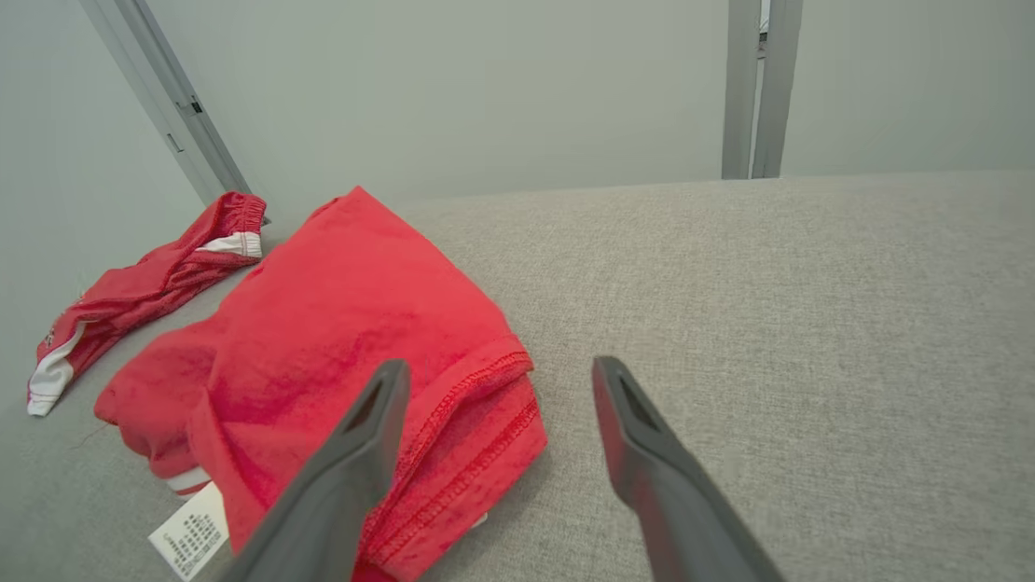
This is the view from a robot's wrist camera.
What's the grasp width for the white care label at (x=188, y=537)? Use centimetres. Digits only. 2.9
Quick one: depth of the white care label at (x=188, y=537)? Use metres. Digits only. 0.183
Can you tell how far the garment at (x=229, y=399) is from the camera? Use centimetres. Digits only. 21.2
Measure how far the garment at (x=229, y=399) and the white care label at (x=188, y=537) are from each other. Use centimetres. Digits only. 6.0
